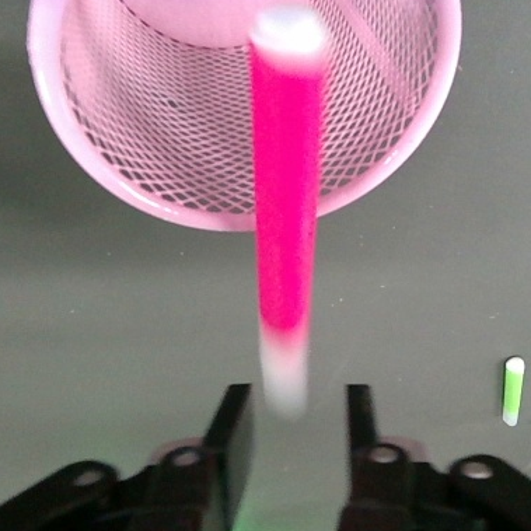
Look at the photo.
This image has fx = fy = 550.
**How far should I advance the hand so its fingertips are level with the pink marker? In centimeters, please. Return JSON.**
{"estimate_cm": 3.2}

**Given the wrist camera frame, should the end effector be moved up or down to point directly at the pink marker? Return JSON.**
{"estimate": "up"}

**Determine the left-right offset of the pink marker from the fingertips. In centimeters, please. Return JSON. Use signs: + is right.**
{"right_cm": -0.5}

